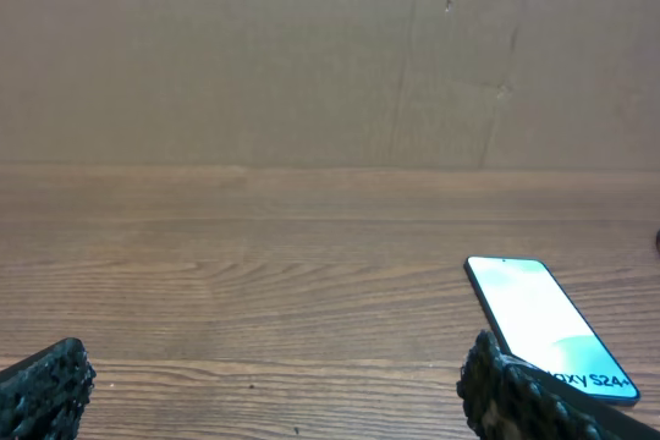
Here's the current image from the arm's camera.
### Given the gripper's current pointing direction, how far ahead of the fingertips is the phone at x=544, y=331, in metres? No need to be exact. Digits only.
0.17

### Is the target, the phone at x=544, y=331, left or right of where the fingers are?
right

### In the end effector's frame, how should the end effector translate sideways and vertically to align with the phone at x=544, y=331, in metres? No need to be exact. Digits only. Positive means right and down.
[0.21, 0.15]

